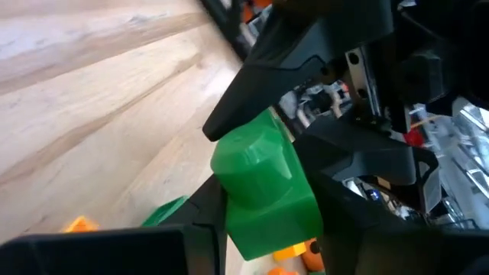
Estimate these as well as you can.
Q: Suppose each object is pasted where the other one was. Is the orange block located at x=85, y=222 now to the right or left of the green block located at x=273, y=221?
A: right
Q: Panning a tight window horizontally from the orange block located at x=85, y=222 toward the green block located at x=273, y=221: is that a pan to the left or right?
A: right
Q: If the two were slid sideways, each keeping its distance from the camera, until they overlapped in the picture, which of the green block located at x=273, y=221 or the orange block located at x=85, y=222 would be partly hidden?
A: the orange block
